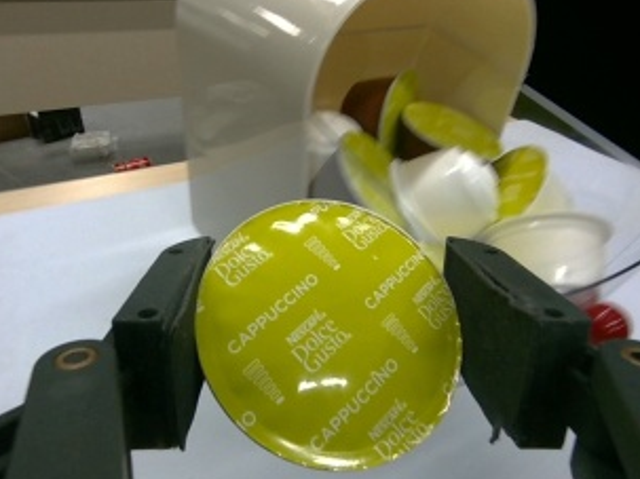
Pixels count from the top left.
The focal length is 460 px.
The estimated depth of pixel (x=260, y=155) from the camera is 9 in.
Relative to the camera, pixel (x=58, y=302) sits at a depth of 12 in.
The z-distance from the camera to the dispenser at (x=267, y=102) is 8 in.
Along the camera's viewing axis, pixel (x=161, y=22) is 51 in out.
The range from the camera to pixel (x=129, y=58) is 51 in.
